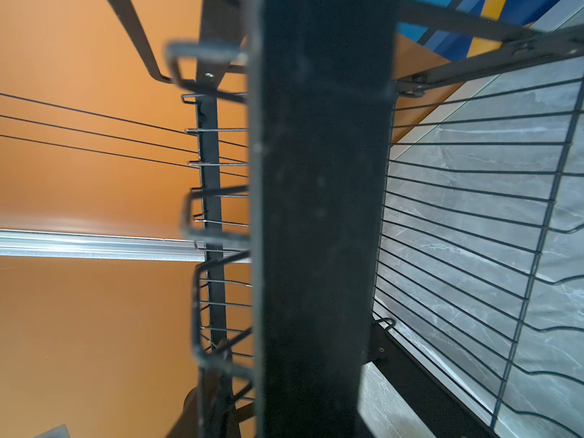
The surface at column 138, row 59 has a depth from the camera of 0.240 meters.
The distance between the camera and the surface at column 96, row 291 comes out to 0.553 meters.
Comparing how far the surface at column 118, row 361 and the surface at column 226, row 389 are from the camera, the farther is the surface at column 118, row 361.
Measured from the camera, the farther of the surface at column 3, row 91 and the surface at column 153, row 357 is the surface at column 153, row 357.
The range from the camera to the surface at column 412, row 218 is 0.346 meters.
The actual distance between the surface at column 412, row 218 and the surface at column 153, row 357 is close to 0.596 meters.
